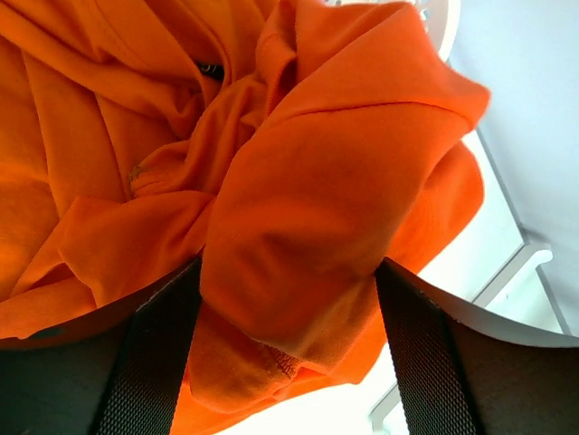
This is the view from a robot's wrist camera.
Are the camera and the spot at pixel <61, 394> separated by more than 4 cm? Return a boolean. true
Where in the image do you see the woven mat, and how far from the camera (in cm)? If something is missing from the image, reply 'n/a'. n/a
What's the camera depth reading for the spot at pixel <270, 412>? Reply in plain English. Around 39 cm.
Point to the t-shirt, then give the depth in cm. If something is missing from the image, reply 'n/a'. <317, 181>, 12 cm
